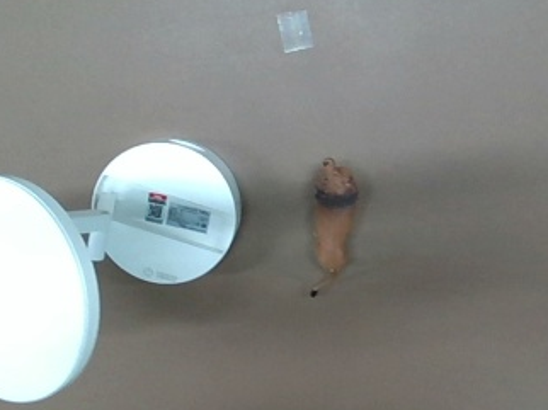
[request] From where this photo was taken, how far away is the spot at 215,131? Roughly is fine.
[reply] 557 millimeters
[request] Kindly provide the distance between the spot at 237,102 and the spot at 288,364. Roughly is fine.
[reply] 236 millimeters
[request] what's the real distance the spot at 428,38 to the spot at 215,131
Roughly is fine.
[reply] 189 millimeters
[request] Report the depth value at the spot at 237,102. Roughly is fine.
[reply] 550 millimeters
[request] Does the spot at 72,126 fall at a range of less than 1000 millimeters from the camera? Reply YES or NO.
[reply] YES
